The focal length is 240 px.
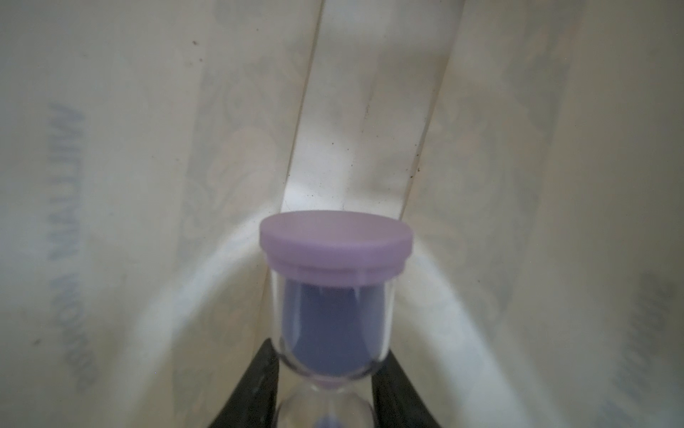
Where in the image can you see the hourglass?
[335, 315]

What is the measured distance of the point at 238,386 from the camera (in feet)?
0.241

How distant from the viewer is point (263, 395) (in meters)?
0.075

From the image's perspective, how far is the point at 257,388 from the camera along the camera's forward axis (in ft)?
0.240

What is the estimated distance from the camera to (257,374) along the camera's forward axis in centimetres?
7.8

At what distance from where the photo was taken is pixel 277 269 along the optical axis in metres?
0.076

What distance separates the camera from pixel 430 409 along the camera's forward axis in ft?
0.438
